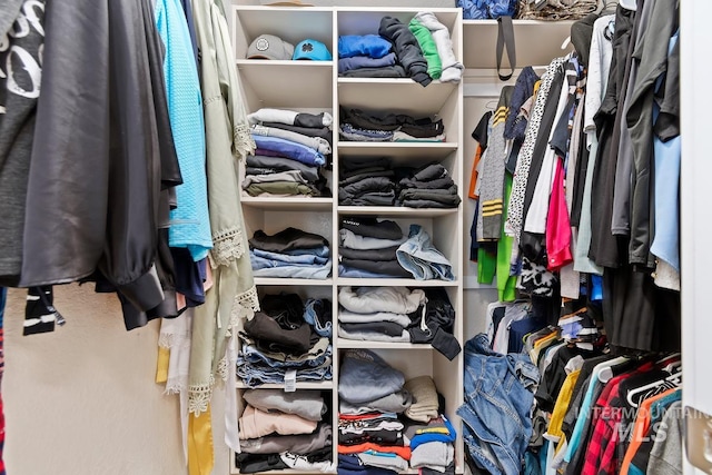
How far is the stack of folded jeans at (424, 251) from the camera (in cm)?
156.0
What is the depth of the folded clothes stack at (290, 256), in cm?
158.0
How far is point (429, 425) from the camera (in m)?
1.536
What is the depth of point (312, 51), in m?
1.546
